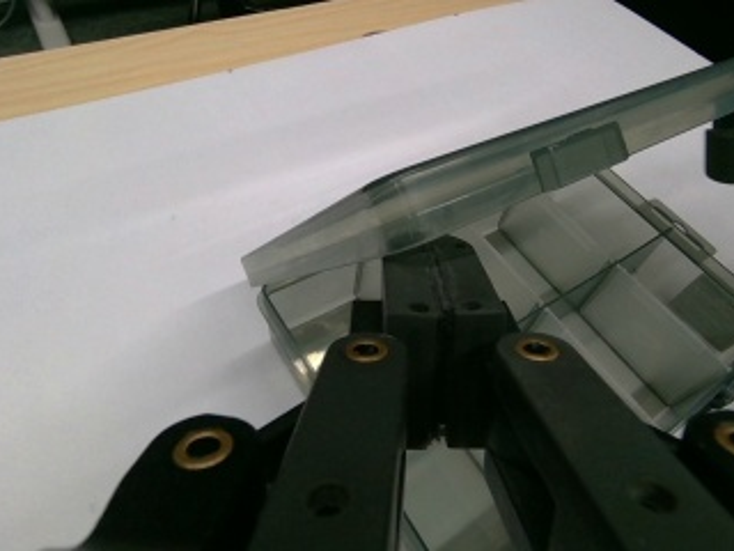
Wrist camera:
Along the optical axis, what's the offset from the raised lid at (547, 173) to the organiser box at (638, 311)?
Approx. 13.0 centimetres
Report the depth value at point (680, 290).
Approx. 24.6 centimetres
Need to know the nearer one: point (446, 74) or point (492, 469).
Point (492, 469)
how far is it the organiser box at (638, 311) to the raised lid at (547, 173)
Approx. 16.3 centimetres
